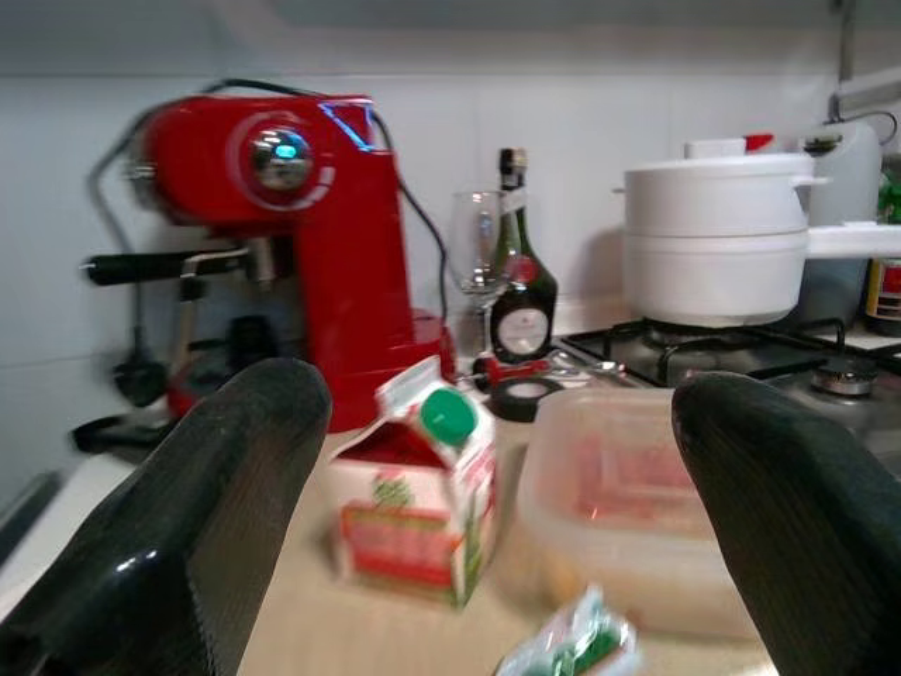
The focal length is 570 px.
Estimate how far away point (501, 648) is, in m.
0.25
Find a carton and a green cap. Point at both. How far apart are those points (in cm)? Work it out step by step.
Carton: pixel (411, 493), depth ~ 27.2 cm
Green cap: pixel (445, 414), depth ~ 28.5 cm
Gap across the image ~ 3.9 cm
Depth gap = 28.5 - 27.2 = 1.3 cm
Straight-line distance = sqrt(gap across the image**2 + depth gap**2) = sqrt(3.9**2 + 1.3**2) = 4.1 cm
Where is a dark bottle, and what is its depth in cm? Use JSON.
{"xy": [524, 309], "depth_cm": 63.6}
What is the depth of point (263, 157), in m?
0.43
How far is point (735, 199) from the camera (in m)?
0.56
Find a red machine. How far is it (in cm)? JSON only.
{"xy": [242, 168], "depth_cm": 43.2}
